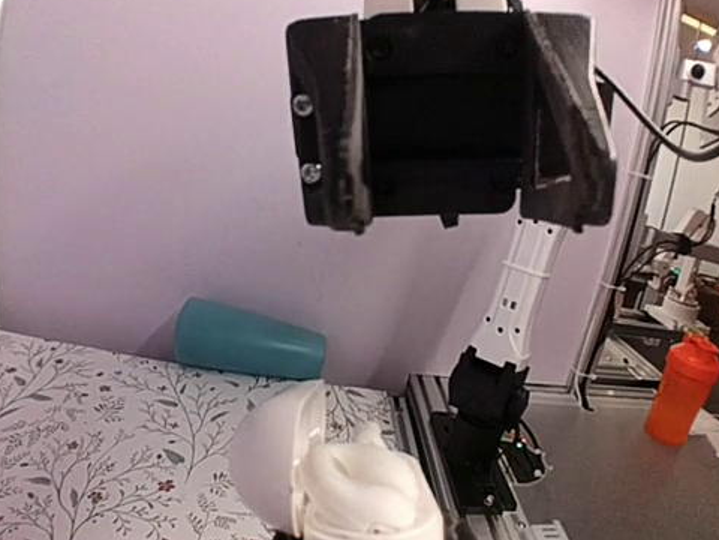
### nearer the camera? the surface at x=480, y=284 or the surface at x=514, y=258
a. the surface at x=480, y=284
b. the surface at x=514, y=258
b

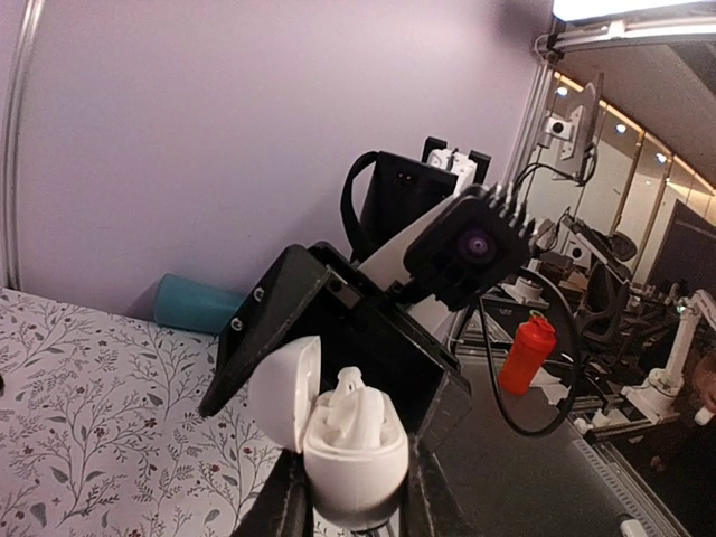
### nearer the camera? the surface at x=256, y=484 or the surface at x=442, y=435
a. the surface at x=442, y=435
b. the surface at x=256, y=484
a

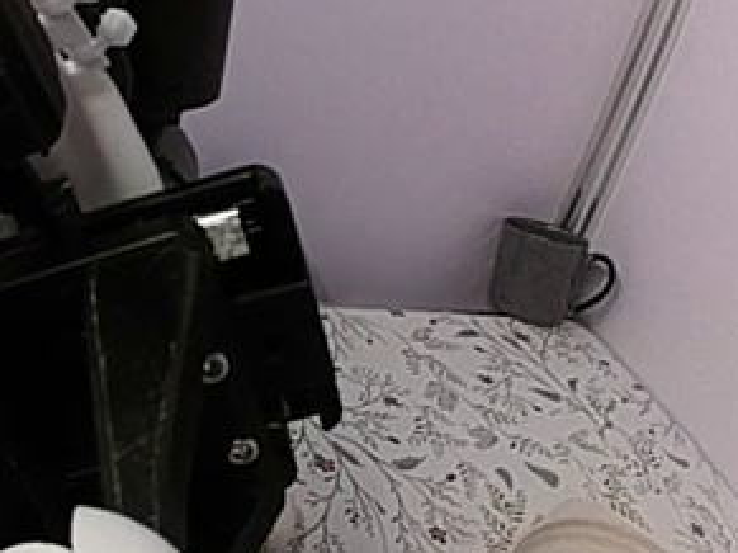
### nearer the camera? the surface at x=333, y=498 or the surface at x=277, y=394
a. the surface at x=333, y=498
b. the surface at x=277, y=394
b

